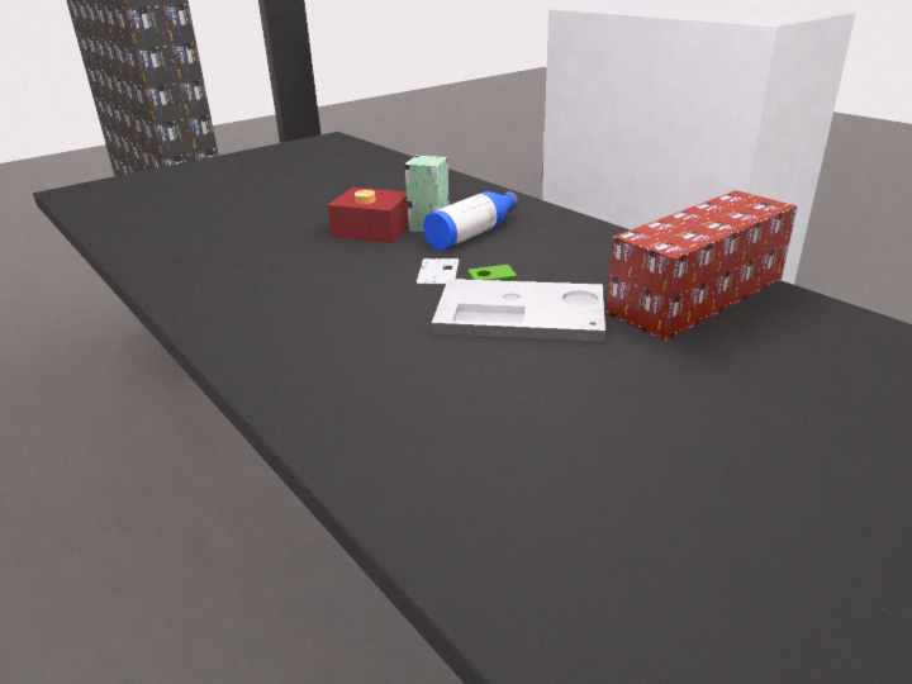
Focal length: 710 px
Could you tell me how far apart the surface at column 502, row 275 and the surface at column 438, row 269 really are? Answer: 104 millimeters.
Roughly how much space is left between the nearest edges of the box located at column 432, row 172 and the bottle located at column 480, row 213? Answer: 12 millimeters.
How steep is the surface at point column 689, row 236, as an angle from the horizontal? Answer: 0°.
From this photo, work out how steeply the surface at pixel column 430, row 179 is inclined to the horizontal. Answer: 90°.
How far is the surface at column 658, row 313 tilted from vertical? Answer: 0°.
